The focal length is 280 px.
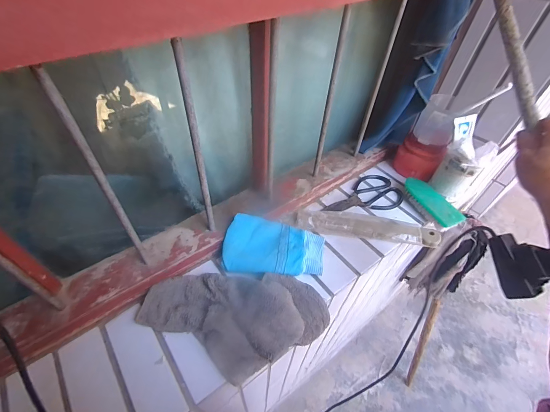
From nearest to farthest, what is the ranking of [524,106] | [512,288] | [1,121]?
[512,288] < [524,106] < [1,121]

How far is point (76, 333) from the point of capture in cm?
40.9

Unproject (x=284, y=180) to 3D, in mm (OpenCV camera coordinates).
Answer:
(21, -55, 613)

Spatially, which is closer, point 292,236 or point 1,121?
point 292,236

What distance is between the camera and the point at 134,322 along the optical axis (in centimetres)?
42.8

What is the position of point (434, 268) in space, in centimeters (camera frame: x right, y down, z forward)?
(50.3, 19.9, 88.9)

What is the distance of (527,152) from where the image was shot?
0.337 meters

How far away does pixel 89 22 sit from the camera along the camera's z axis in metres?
0.215

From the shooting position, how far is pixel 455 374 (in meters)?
1.522

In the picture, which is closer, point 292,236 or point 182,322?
point 182,322

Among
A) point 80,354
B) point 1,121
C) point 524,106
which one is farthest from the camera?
point 1,121

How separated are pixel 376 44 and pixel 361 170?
0.880ft

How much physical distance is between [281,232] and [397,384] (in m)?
1.445

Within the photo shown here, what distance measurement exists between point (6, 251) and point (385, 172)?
0.732 metres

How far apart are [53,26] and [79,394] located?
70.8 cm

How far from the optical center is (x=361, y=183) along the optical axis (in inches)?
26.28

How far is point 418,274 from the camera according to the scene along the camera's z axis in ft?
3.073

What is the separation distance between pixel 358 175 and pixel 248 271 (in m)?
0.378

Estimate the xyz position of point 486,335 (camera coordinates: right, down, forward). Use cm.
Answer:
(123.2, 75.8, 164.3)

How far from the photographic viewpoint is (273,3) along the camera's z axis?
305mm

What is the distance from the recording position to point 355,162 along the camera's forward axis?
2.200 feet

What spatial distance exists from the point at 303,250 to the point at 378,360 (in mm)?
1390
